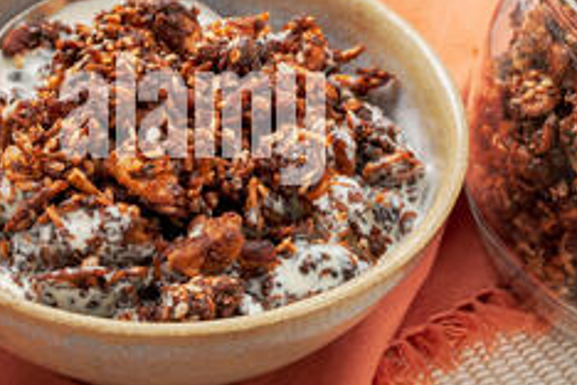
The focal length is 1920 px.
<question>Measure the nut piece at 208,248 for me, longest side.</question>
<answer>18 millimeters</answer>
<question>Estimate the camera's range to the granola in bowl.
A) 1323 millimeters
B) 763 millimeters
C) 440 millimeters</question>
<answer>C</answer>
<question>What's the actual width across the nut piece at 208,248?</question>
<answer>12 millimeters</answer>
